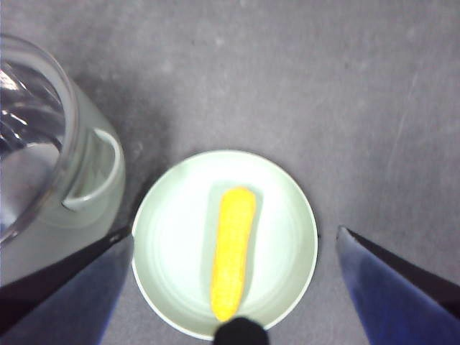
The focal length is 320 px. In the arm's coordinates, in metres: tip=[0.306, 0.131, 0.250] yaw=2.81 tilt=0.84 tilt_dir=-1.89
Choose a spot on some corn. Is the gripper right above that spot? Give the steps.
Corn: at (233, 251)
Going straight down, the gripper lands at: (236, 292)
Offset right in the picture ≈ -0.004 m
Offset up in the picture ≈ 0.038 m
Picture right, in the arm's axes = (cos(yaw), sin(yaw)) = (cos(2.81), sin(2.81)) = (-0.946, 0.326)
Picture up, in the arm's axes = (-sin(yaw), cos(yaw)) = (-0.326, -0.946)
Move = offset right · picture right + offset up · picture up = -0.004 · (-0.946, 0.326) + 0.038 · (-0.326, -0.946) = (-0.009, -0.037) m
Goal = tip + move = (0.306, 0.131) + (-0.009, -0.037) = (0.297, 0.094) m
Distance to move = √((-0.009)² + (-0.037)²) = 0.038 m
Lined up (within 0.02 m)? 0.038 ≥ 0.02, so no
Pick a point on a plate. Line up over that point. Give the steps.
Plate: at (165, 236)
Going straight down, the gripper lands at: (236, 292)
Offset right in the picture ≈ -0.083 m
Offset up in the picture ≈ 0.063 m
Picture right, in the arm's axes = (cos(yaw), sin(yaw)) = (cos(2.81), sin(2.81)) = (-0.946, 0.326)
Picture up, in the arm's axes = (-sin(yaw), cos(yaw)) = (-0.326, -0.946)
Move = offset right · picture right + offset up · picture up = -0.083 · (-0.946, 0.326) + 0.063 · (-0.326, -0.946) = (0.058, -0.087) m
Goal = tip + move = (0.306, 0.131) + (0.058, -0.087) = (0.364, 0.044) m
Distance to move = √(0.058² + (-0.087)²) = 0.105 m
Already lined up (within 0.02 m)? 0.105 ≥ 0.02, so no
